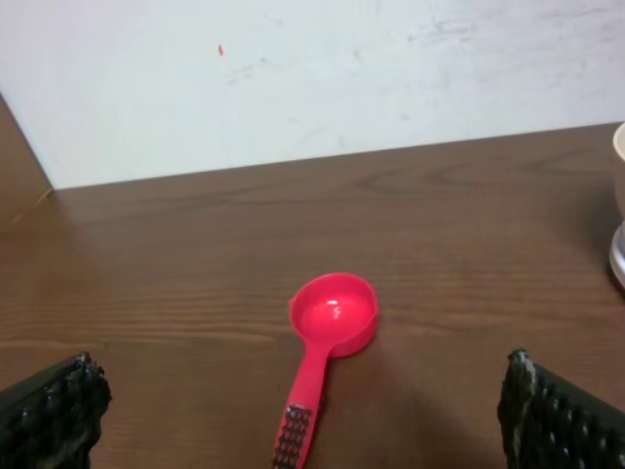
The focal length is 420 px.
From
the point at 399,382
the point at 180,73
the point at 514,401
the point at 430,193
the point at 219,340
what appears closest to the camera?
the point at 514,401

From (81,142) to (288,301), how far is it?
0.482 metres

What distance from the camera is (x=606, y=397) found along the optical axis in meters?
0.247

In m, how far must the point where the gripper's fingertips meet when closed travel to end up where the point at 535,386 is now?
0.049

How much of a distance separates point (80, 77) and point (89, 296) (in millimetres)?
346

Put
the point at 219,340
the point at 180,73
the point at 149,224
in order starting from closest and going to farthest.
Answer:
1. the point at 219,340
2. the point at 149,224
3. the point at 180,73

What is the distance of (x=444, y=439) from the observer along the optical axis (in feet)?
0.795

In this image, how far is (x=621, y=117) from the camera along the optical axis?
54.6 centimetres

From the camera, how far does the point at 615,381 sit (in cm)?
25.5

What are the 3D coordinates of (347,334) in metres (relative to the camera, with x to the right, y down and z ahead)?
(0.026, 0.075, 0.318)

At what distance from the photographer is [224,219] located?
0.512 m

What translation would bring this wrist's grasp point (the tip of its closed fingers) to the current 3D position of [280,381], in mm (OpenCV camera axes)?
(-20, 69, 201)

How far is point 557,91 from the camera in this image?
21.14 inches

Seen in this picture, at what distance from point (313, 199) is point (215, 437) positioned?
30.7 centimetres

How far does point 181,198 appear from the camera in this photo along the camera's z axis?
1.905 feet

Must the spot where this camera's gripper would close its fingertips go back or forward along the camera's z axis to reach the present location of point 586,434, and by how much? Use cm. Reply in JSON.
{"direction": "back", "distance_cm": 2.4}

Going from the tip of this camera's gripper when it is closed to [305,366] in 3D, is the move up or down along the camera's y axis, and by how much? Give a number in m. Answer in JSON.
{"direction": "down", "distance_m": 0.053}

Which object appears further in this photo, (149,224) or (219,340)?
(149,224)

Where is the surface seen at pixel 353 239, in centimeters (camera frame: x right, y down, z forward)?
(4.1, 0.5, 43.0)

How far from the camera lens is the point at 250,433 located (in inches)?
10.48

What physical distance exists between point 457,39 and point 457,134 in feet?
0.398

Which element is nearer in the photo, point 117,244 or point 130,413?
point 130,413

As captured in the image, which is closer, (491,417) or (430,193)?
(491,417)

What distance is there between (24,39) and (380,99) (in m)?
0.496

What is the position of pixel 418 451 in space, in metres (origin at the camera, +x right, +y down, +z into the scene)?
(0.060, 0.123, 0.239)

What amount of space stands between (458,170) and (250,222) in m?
0.259

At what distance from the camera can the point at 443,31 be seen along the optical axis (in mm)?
514
